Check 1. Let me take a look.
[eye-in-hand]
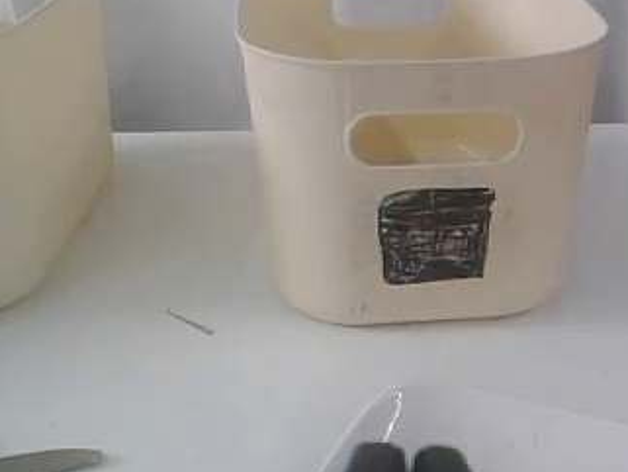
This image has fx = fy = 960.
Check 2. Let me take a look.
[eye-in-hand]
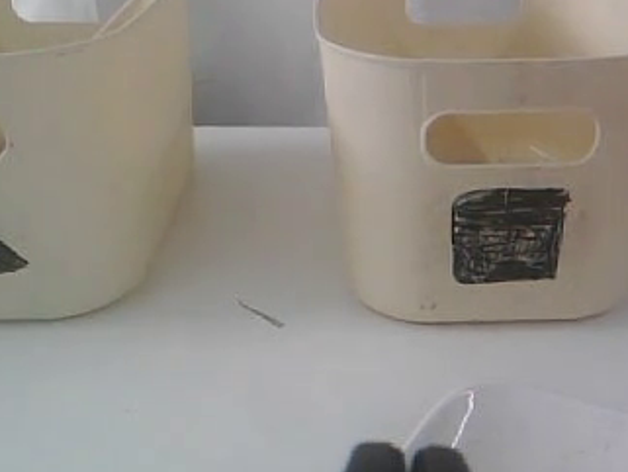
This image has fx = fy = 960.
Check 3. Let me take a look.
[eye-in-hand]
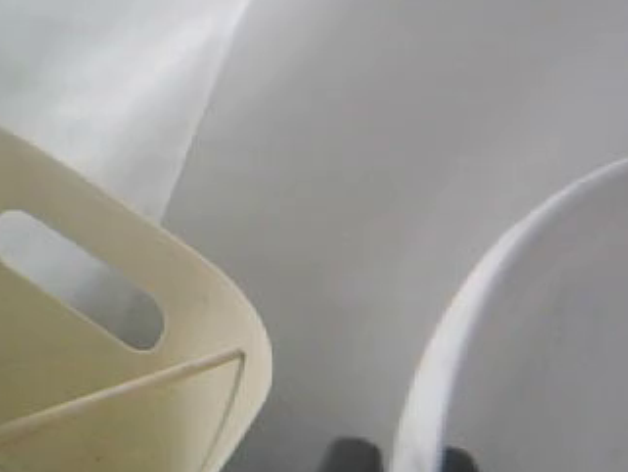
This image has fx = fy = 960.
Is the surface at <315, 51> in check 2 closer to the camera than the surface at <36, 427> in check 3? No
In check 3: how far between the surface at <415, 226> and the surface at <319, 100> About 7.0 centimetres
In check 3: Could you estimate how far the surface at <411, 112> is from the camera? About 41.3 centimetres
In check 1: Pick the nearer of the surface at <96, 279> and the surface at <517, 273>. The surface at <517, 273>
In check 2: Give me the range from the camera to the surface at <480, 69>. About 38.1 centimetres
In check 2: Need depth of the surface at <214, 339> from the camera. About 47.2 centimetres
